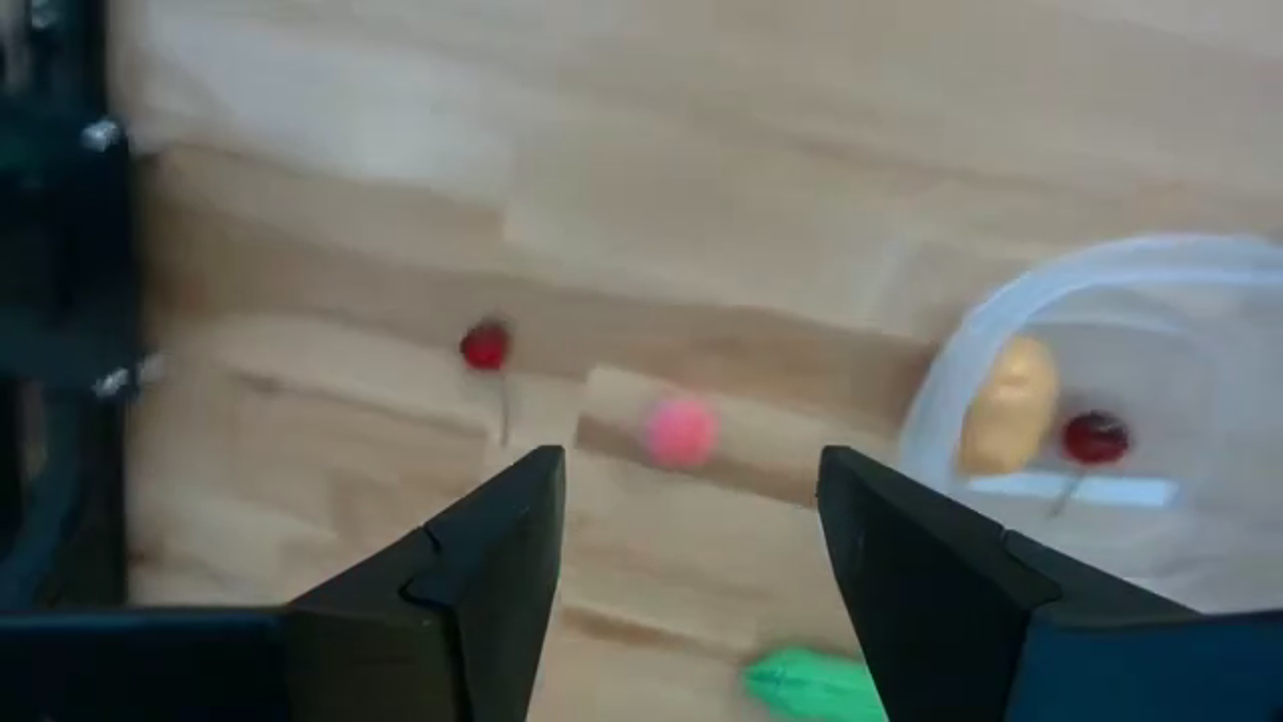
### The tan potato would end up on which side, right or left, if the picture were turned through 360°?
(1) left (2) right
2

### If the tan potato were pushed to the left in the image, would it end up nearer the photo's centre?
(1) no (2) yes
2

